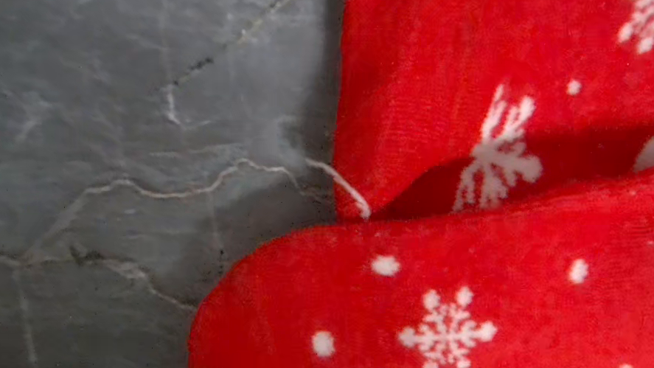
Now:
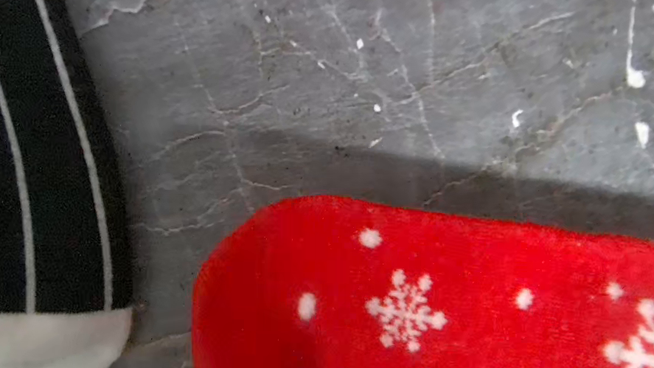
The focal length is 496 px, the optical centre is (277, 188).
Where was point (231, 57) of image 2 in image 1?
out of view
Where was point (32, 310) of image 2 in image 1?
out of view
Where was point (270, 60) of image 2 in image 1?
out of view
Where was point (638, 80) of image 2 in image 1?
out of view
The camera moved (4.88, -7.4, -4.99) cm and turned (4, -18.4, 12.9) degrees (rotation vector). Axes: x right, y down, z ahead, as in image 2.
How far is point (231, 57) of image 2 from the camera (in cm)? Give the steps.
In image 1: out of view, so can't triangulate
Depth by eye ≈ 11.8 cm
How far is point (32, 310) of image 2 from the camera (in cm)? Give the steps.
In image 1: out of view, so can't triangulate
Depth by eye ≈ 11.1 cm
